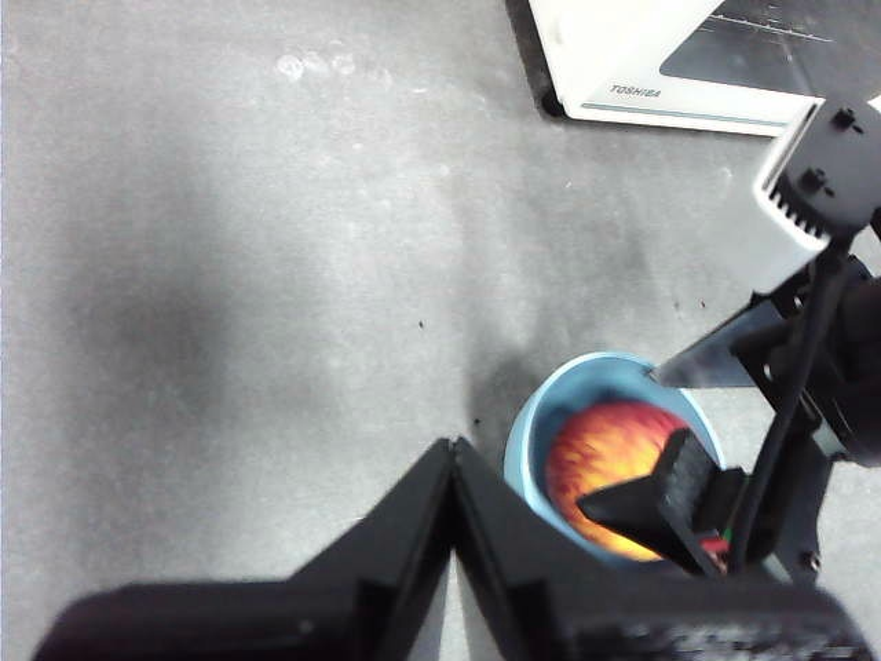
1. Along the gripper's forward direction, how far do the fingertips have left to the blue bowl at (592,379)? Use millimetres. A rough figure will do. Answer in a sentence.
The forward distance from the fingertips along the gripper's pointing direction to the blue bowl at (592,379) is 186 millimetres.
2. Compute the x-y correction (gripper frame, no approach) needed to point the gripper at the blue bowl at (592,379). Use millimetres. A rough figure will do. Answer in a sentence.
Aligning the claw with the blue bowl at (592,379) in the end effector's frame takes 71 millimetres to the right and 64 millimetres down.
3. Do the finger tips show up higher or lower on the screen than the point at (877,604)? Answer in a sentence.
In the shot, the finger tips appear higher than the point at (877,604).
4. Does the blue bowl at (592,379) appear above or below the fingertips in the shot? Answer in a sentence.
In the shot, the blue bowl at (592,379) is above the fingertips.
